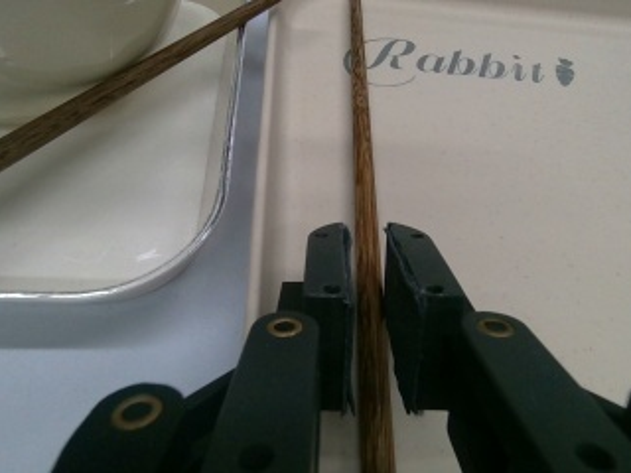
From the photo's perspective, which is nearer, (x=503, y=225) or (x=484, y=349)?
(x=484, y=349)

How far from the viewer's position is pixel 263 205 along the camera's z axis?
0.118m

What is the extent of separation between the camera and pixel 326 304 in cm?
7.3

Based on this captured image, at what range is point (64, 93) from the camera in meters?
0.114

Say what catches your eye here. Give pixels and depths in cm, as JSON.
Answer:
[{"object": "chopstick", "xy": [361, 178], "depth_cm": 13.3}, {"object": "tray", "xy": [543, 245], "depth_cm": 12.9}]

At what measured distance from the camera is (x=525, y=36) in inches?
7.47

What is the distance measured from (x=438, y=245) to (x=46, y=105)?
115 millimetres

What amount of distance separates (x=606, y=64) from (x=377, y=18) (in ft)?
0.338

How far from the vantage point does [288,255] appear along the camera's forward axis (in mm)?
117

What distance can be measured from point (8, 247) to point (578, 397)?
12.7cm

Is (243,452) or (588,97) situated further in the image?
(588,97)

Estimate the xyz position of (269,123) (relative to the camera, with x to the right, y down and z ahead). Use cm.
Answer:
(-1.5, -3.7, 13.8)

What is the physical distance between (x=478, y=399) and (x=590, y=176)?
12.0 cm

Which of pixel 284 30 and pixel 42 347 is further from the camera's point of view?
pixel 284 30

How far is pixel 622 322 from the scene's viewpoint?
11.7 cm

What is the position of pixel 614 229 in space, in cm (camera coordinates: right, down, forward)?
(9.6, -0.2, 13.5)

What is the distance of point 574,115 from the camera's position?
16.4 cm

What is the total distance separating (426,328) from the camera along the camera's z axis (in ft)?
0.238
